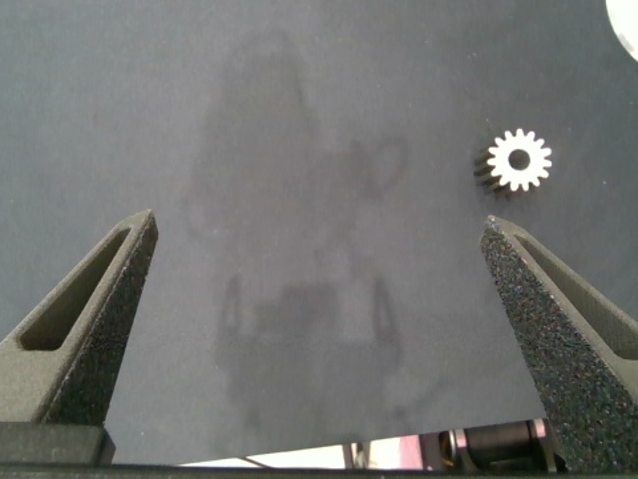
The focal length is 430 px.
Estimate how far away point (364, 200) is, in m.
0.32
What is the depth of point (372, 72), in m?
0.33
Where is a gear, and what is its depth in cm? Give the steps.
Pixel: (500, 172)
Edges: (500, 189), (535, 137)
Span in the image = √((535 − 500)² + (189 − 137)²) = 63 px
Physical span ≈ 4.2 cm
Depth = focal length × physical span / span in the image = 430 × 4.2 / 63 = 28.7 cm
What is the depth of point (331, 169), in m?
0.32
